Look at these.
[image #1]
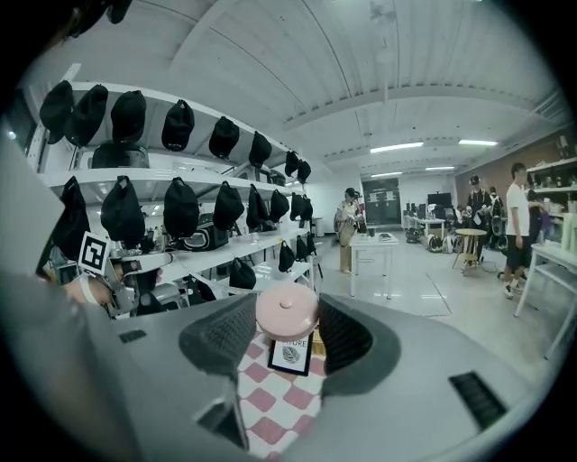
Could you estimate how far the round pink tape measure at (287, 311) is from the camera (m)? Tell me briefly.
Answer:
0.10 m from the camera.
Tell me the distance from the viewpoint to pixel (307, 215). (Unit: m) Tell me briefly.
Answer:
I'd estimate 1.44 m.
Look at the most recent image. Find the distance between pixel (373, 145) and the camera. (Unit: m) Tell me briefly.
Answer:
Its depth is about 2.86 m.
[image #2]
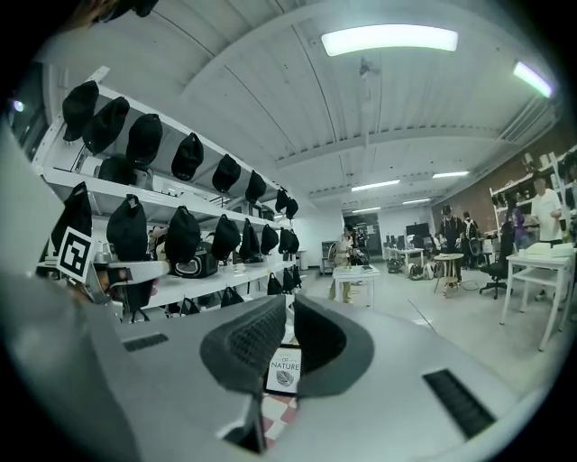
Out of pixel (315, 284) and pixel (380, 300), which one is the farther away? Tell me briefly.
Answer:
Looks like pixel (315, 284).
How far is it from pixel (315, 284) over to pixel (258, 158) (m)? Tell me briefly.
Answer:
3.57 m or so.
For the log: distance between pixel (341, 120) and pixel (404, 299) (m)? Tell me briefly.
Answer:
It's about 3.17 m.
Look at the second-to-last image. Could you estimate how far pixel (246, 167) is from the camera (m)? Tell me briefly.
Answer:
It's about 0.99 m away.
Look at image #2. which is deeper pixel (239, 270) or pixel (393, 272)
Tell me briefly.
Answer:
Farther: pixel (393, 272)
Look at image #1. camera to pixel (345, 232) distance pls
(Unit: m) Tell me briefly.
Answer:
Estimated at 2.28 m.
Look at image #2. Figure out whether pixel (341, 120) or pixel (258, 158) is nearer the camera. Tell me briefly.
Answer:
Closer: pixel (341, 120)
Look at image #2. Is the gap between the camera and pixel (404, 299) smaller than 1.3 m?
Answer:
no
